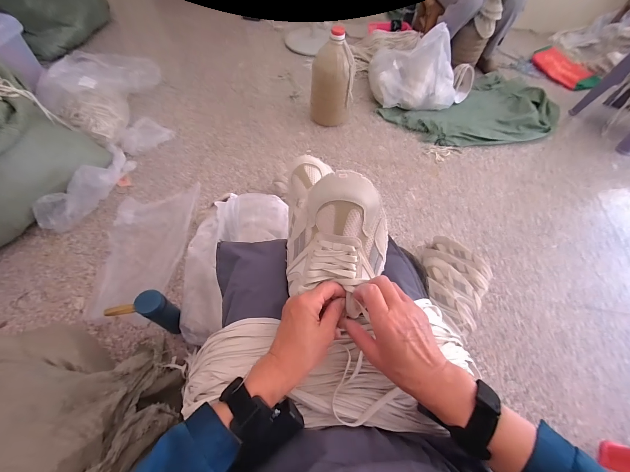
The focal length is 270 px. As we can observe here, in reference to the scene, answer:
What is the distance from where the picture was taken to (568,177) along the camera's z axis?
124.7 cm

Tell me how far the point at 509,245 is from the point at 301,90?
50.37 inches

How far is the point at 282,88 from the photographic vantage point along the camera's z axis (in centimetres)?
152.7

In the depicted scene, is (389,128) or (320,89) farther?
(389,128)

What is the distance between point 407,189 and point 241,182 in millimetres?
718

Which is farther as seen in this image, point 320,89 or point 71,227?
point 320,89

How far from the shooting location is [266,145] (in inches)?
48.87

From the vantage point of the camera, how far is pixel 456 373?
0.926 feet

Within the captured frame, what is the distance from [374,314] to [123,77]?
4.960 feet

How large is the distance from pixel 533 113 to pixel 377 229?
1.707 metres

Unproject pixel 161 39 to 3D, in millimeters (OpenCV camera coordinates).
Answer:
(-975, -1255, 1723)

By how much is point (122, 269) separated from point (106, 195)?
320 mm

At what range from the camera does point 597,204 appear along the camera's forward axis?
3.850ft

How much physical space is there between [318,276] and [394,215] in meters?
0.828

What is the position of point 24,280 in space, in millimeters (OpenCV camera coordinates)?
(-923, 142, 859)

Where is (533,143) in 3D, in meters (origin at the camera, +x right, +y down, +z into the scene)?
(1.141, -0.484, 1.411)

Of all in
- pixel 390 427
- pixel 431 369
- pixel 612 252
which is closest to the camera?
pixel 431 369

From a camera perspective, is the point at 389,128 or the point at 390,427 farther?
the point at 389,128

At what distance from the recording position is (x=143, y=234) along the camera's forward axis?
3.184 ft

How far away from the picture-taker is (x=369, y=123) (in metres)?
1.425

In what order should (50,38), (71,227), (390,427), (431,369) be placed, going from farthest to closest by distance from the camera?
(50,38) → (71,227) → (390,427) → (431,369)

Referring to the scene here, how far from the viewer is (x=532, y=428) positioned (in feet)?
0.826

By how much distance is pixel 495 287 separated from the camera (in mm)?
958
